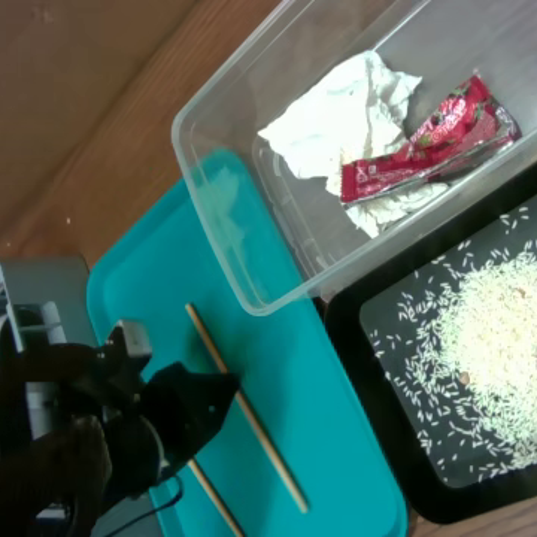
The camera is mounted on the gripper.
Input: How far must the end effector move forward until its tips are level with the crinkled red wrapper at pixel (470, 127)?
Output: about 29.0 cm
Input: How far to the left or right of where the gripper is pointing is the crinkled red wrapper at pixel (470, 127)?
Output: right by 9.6 cm
